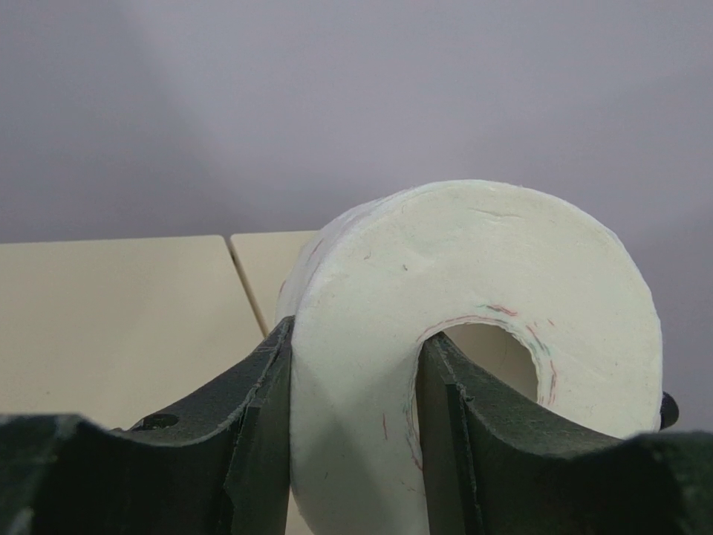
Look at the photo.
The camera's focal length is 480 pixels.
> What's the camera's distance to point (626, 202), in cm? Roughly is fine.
49 cm.
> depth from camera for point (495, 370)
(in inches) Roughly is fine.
5 in.
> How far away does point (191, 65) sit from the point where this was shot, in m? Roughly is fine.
0.39 m.
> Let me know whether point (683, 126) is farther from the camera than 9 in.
Yes.
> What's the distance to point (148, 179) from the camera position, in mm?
447 mm.
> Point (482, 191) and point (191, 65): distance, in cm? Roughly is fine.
35 cm.
